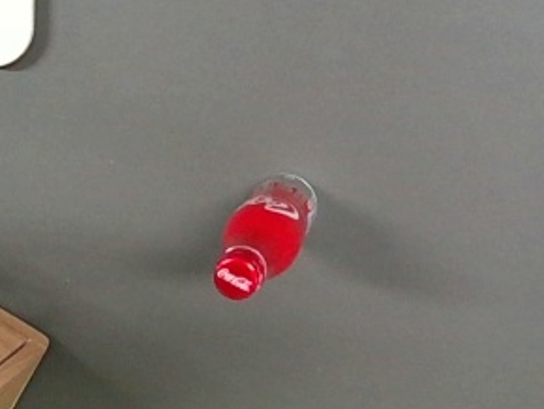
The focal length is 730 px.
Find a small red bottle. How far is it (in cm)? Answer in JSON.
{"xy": [269, 227], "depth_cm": 47.0}
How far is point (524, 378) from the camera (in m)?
0.635
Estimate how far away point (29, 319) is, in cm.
63.7
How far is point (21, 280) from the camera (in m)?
0.628
